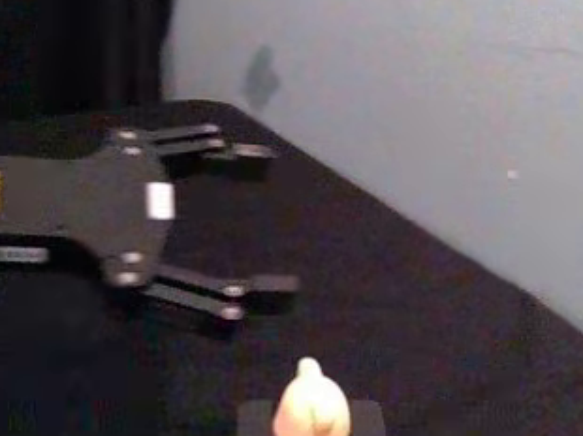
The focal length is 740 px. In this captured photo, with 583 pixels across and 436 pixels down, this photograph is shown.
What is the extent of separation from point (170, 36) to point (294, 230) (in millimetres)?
458

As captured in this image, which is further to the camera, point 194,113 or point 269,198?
point 194,113

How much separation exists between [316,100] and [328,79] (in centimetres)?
2.8

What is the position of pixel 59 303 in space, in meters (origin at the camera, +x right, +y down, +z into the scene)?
(-0.149, 0.055, 0.474)

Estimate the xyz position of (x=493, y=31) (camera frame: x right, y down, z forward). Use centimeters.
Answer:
(14.0, -13.0, 51.2)

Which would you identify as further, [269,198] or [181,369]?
[269,198]

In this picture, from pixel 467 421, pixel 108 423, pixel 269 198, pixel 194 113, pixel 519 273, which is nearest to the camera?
pixel 108 423

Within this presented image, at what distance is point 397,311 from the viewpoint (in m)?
0.498

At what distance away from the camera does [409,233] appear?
1.934 feet

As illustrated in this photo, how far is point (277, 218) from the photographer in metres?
0.600

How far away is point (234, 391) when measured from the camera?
16.39 inches

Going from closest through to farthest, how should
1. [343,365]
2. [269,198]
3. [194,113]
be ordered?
1. [343,365]
2. [269,198]
3. [194,113]

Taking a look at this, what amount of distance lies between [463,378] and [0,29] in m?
0.697

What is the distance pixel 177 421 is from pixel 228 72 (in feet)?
1.699

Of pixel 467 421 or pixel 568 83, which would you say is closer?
pixel 467 421

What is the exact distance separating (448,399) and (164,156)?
0.215 m

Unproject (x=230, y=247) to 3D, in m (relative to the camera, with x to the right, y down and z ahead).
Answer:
(-0.046, 0.022, 0.563)

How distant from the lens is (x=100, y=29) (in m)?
0.897

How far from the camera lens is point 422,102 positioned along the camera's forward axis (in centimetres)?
58.5

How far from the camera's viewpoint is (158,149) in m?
0.335

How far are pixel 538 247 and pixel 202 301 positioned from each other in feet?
1.013

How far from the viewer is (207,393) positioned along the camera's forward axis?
413 mm

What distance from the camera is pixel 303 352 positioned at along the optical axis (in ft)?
1.489
